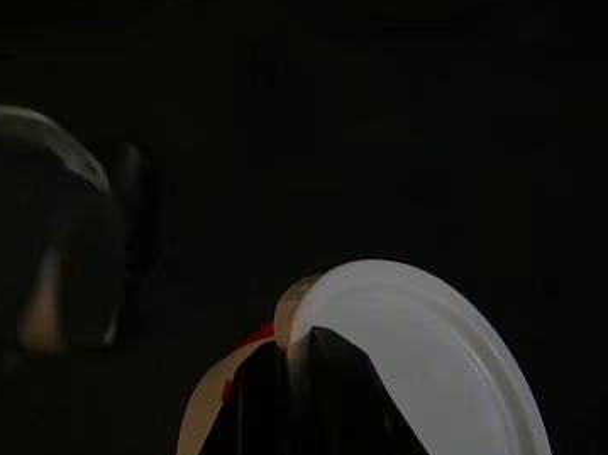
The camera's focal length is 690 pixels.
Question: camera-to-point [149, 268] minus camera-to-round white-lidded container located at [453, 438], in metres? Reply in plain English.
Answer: By about 0.470 metres.

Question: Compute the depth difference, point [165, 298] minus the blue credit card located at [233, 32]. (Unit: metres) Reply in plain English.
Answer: I can't tell, because I don't see any blue credit card.

